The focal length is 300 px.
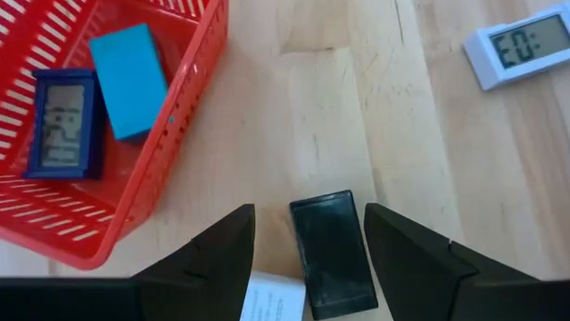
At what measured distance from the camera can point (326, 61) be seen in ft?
0.605

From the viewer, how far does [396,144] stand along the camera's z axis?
0.176 meters

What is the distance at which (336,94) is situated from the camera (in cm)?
18.1

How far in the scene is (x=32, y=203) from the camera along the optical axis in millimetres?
140

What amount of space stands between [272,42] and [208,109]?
0.191ft

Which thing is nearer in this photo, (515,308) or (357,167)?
(515,308)

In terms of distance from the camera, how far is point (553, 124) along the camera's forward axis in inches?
7.01

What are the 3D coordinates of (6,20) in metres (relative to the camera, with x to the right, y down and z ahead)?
(-0.138, -0.069, 0.147)

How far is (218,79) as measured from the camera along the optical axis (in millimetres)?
183

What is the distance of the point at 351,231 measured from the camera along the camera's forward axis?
0.151 m

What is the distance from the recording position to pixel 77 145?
6.30 inches

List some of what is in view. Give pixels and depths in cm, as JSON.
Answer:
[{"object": "black flat block", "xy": [333, 256], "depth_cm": 14.9}, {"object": "teal block", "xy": [130, 80], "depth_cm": 16.2}]

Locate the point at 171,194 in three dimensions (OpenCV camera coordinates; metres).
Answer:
(-0.065, 0.020, 0.172)

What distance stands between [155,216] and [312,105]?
11.2 cm

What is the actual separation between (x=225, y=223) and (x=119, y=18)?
17.0 cm

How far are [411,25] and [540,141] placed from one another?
10.4 centimetres

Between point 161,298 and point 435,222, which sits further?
point 435,222
